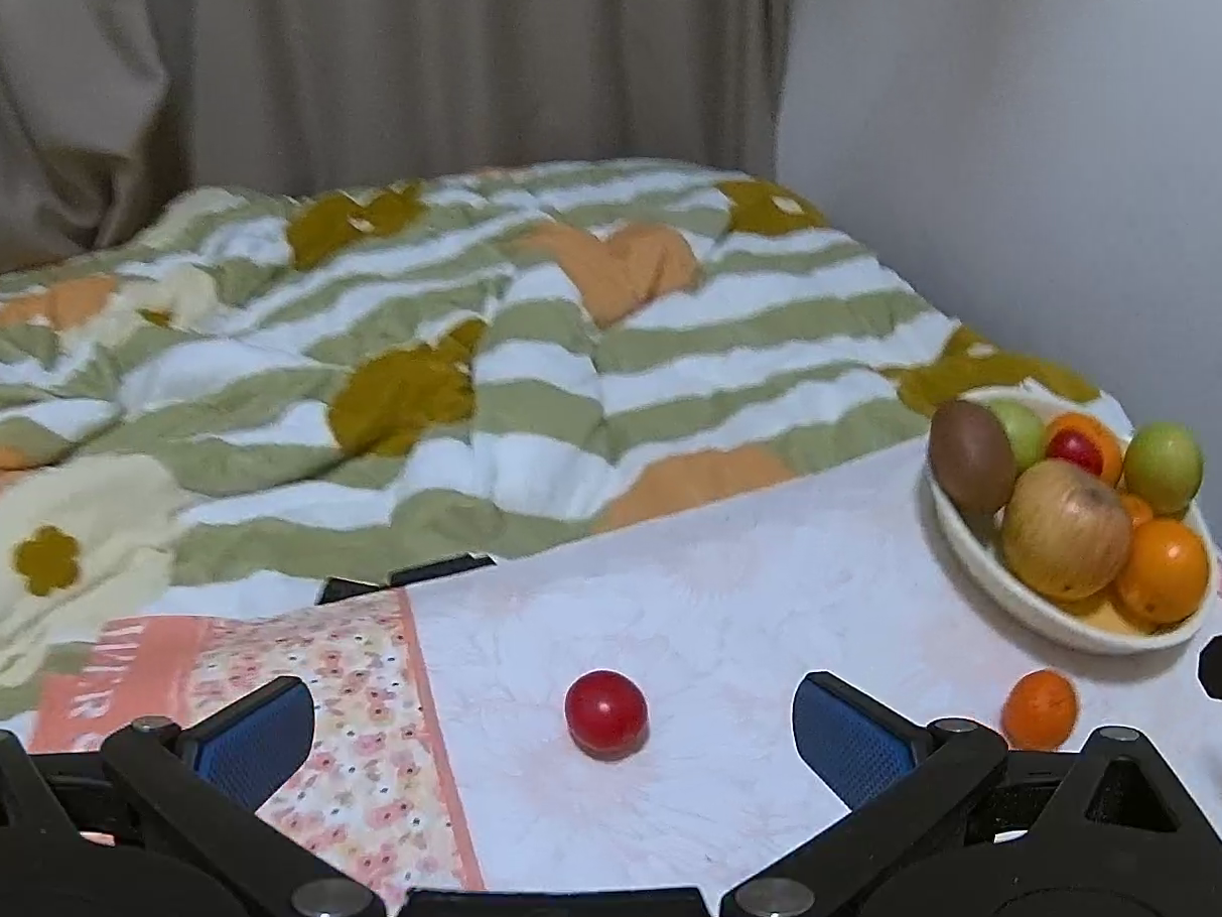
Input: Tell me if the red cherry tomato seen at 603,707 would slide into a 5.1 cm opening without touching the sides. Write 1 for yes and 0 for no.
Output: 1
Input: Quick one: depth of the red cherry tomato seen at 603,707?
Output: 27.9 cm
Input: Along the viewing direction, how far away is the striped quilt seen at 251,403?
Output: 72.8 cm
